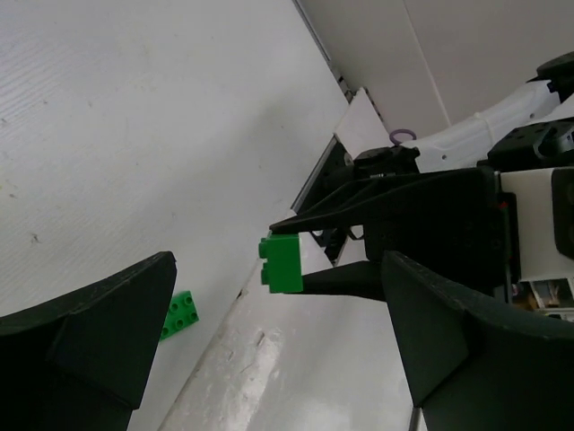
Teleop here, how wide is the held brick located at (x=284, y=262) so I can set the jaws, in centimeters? 2.1 cm.
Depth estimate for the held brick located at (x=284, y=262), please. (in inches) 7.7 in.
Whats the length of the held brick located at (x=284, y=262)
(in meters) 0.033 m.
